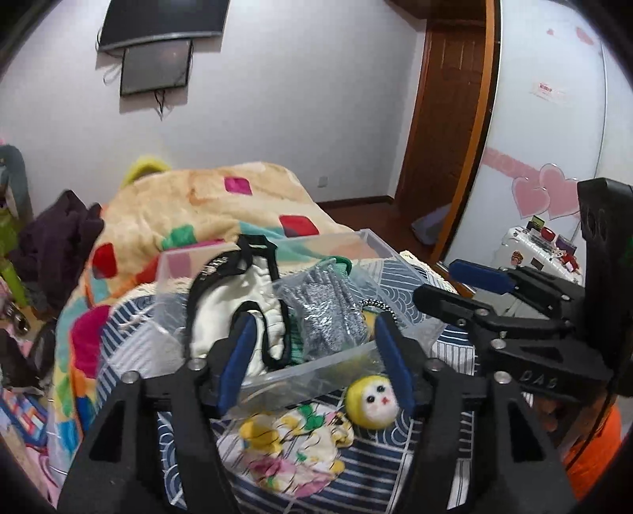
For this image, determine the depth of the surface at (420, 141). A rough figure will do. about 1.9 m
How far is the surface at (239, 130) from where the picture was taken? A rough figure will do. about 1.3 m
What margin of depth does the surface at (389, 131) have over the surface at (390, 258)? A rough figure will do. about 1.7 m
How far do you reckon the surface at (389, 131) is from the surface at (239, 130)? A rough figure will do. about 1.3 m
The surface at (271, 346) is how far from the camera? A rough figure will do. about 0.2 m
